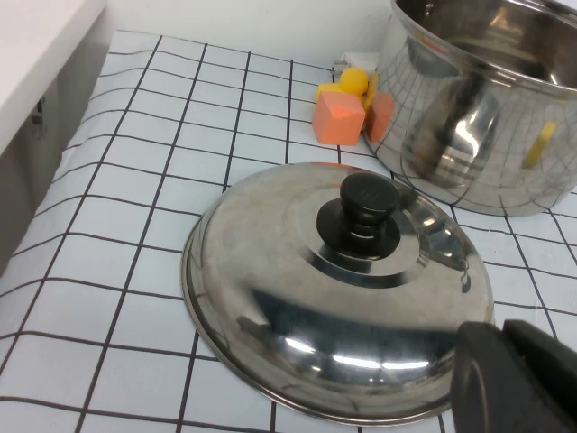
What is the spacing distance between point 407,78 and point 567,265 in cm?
20.2

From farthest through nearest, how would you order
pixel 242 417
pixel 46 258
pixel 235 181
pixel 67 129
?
1. pixel 67 129
2. pixel 235 181
3. pixel 46 258
4. pixel 242 417

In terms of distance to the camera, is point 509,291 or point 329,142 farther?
point 329,142

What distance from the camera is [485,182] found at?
45.0cm

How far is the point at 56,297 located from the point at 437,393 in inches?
9.11

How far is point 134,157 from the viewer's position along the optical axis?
44.9 centimetres

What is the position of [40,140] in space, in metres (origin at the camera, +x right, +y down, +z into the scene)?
(-0.308, -0.105, 0.690)

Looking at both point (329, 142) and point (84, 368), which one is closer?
point (84, 368)

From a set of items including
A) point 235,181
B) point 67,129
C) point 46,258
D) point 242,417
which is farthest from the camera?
point 67,129

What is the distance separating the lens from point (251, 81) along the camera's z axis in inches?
23.19

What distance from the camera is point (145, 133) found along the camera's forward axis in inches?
18.82

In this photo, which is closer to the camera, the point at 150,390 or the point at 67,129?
the point at 150,390

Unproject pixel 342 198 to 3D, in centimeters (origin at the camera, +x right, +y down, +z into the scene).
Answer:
(3.6, -1.6, 34.0)

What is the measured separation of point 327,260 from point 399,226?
0.070 meters

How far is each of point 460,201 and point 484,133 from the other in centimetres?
6.9

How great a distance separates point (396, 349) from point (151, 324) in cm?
14.4

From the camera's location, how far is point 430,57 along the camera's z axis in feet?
1.403

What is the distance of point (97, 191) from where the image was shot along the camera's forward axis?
40.9 centimetres

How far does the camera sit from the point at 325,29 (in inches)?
25.16

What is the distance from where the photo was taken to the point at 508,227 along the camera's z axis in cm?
47.0

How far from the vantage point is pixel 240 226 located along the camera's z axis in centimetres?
35.4

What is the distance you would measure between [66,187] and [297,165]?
0.177m

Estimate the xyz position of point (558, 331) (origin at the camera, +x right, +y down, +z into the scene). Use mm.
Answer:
(193, 76, 387)
